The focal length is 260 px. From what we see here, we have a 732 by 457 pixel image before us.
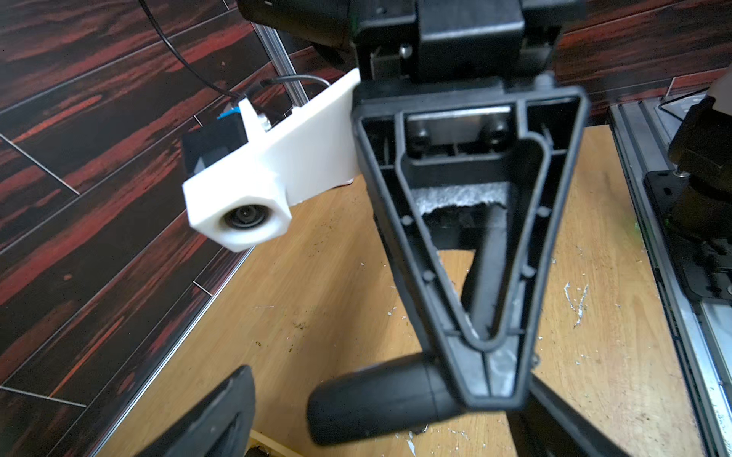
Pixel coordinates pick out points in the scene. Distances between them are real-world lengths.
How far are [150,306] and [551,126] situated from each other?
2.087 feet

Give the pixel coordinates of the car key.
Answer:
[376, 400]

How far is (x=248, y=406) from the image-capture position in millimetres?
95

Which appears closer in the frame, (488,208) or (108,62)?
(488,208)

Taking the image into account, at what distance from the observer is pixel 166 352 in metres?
0.50

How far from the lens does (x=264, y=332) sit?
1.417 ft

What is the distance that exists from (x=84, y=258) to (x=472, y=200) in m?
0.58

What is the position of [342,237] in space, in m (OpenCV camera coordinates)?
(-0.065, 0.012, 0.523)

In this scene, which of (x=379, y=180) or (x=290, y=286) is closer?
(x=379, y=180)

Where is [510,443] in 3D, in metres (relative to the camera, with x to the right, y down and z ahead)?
(0.131, 0.192, 0.247)

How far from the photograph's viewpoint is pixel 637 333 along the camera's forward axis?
0.27 m

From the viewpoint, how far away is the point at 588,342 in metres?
0.28

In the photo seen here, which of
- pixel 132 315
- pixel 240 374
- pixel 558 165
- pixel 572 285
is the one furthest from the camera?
pixel 132 315

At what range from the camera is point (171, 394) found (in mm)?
413

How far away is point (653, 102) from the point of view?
467 mm

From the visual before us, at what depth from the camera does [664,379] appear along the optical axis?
241 mm

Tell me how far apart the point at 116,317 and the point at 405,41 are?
60.4cm

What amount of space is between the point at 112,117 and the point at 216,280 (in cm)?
32.7
